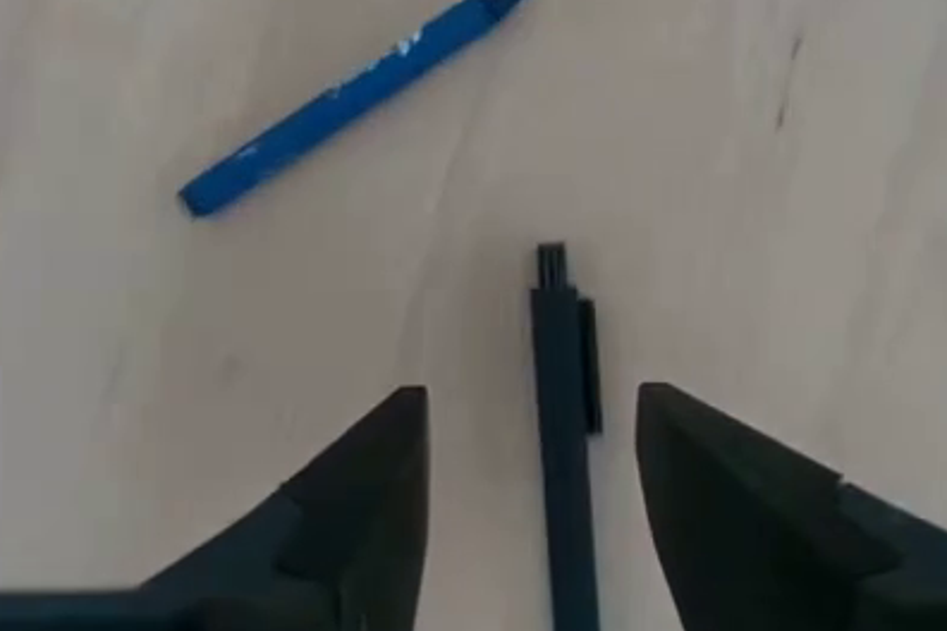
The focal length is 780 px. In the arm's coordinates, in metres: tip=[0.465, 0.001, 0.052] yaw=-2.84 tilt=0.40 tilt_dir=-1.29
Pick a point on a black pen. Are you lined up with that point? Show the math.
Black pen: pixel (563, 464)
Where the gripper would land: (504, 391)
Gap right in the image ~ 0.013 m
Gap up in the image ~ -0.016 m
Image right, in the arm's axes = (cos(yaw), sin(yaw)) = (cos(-2.84), sin(-2.84)) = (-0.955, -0.297)
Image up, in the arm's axes = (-sin(yaw), cos(yaw)) = (0.297, -0.955)
Move = gap right * image right + gap up * image up = 0.013 * (-0.955, -0.297) + (-0.016) * (0.297, -0.955) = (-0.017, 0.011) m
New position = tip + move = (0.465, 0.001) + (-0.017, 0.011) = (0.448, 0.012) m
Distance to move = sqrt((-0.017)**2 + 0.011**2) = 0.02025 m
Lined up (within 0.02 m)? 0.02025 >= 0.02, so no
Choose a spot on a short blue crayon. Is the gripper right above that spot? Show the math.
Short blue crayon: pixel (355, 94)
Where the gripper would land: (504, 391)
Gap right in the image ~ -0.033 m
Gap up in the image ~ 0.064 m
Image right, in the arm's axes = (cos(yaw), sin(yaw)) = (cos(-2.84), sin(-2.84)) = (-0.955, -0.297)
Image up, in the arm's axes = (-sin(yaw), cos(yaw)) = (0.297, -0.955)
Move = gap right * image right + gap up * image up = -0.033 * (-0.955, -0.297) + 0.064 * (0.297, -0.955) = (0.051, -0.051) m
New position = tip + move = (0.465, 0.001) + (0.051, -0.051) = (0.516, -0.050) m
Distance to move = sqrt(0.051**2 + (-0.051)**2) = 0.072 m
Lined up (within 0.02 m)? 0.072 >= 0.02, so no
